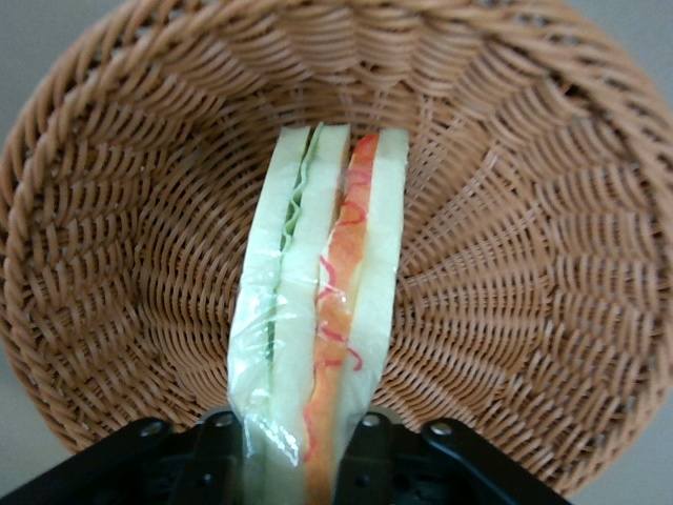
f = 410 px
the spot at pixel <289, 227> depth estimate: 13.5 cm.
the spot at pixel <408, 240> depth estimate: 19.9 cm.
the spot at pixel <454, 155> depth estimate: 18.2 cm.
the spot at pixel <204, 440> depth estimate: 10.8 cm.
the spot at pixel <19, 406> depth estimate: 26.2 cm.
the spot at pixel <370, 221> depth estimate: 13.8 cm.
